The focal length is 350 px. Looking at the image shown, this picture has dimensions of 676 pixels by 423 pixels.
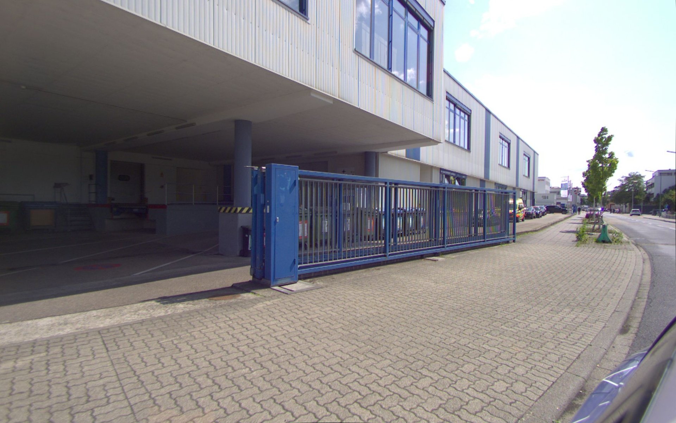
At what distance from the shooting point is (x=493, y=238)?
12843 mm

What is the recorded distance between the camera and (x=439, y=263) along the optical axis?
28.6 ft

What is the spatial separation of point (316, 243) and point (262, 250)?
132 centimetres

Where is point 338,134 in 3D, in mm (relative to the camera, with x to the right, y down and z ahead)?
(238, -3007, 15034)

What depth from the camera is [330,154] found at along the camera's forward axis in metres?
19.1

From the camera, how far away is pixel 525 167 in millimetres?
49872

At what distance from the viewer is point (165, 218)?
54.6 feet

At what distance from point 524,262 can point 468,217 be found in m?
2.38

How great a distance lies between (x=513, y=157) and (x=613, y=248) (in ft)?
108

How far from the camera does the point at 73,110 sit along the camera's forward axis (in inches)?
446

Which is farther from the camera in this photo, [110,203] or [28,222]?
[110,203]

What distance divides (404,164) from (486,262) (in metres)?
11.6

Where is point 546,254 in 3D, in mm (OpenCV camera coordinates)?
(6639, 1409, 10866)

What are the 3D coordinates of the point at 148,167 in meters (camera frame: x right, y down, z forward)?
(-11.83, -2.42, 22.29)

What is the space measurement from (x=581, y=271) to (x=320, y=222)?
249 inches

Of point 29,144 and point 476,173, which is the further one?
point 476,173

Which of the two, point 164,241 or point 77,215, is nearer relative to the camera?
point 164,241

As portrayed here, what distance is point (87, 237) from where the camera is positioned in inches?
612

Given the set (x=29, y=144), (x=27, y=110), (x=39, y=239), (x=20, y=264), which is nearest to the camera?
(x=20, y=264)

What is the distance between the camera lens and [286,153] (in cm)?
2079

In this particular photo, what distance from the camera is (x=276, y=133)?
14.8 m

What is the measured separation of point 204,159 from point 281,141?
970cm

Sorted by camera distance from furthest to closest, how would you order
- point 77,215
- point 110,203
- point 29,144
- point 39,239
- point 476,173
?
1. point 476,173
2. point 110,203
3. point 77,215
4. point 29,144
5. point 39,239
